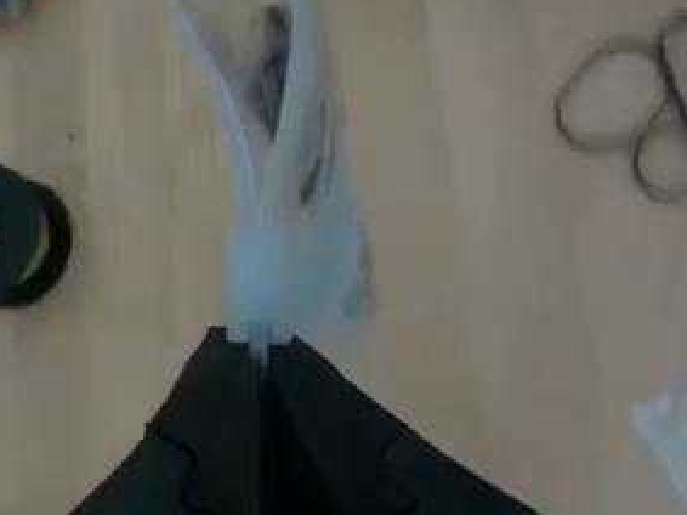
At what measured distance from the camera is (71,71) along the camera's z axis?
388 mm

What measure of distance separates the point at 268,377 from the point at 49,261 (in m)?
0.304

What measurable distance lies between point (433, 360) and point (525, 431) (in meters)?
0.043

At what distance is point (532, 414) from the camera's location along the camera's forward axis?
330mm

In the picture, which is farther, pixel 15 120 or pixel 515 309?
pixel 15 120

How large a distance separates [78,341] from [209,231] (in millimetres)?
83

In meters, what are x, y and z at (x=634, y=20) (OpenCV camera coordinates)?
(0.118, -0.099, 0.350)

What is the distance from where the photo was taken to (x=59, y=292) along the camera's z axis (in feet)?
1.210

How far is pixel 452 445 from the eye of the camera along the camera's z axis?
13.07 inches

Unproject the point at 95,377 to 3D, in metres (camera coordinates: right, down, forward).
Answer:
(-0.117, 0.057, 0.359)

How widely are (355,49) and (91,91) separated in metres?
0.135

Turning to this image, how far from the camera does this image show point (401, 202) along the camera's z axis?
0.351m

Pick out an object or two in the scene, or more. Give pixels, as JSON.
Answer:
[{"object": "clear plastic bag", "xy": [268, 144]}]

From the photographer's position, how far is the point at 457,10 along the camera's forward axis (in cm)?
36.2

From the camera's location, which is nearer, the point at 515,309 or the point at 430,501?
the point at 430,501

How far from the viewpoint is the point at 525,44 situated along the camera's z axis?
355 millimetres

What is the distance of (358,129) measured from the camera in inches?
14.17
